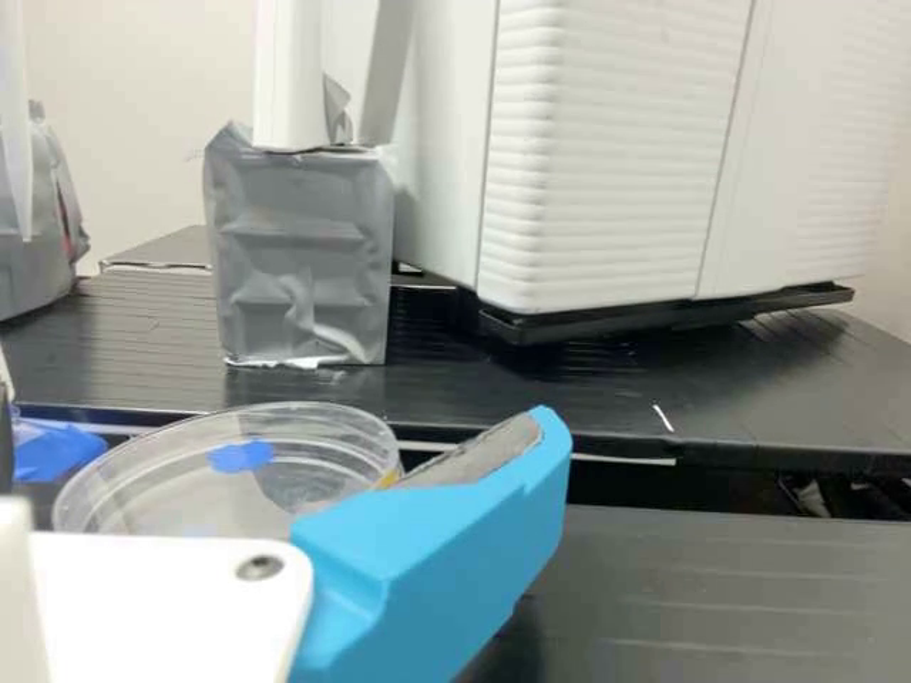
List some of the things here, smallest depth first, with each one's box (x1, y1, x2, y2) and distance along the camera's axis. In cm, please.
1. gray duct-taped box: [204, 124, 394, 367], 32.6 cm
2. gray duct-taped box: [0, 102, 88, 320], 40.6 cm

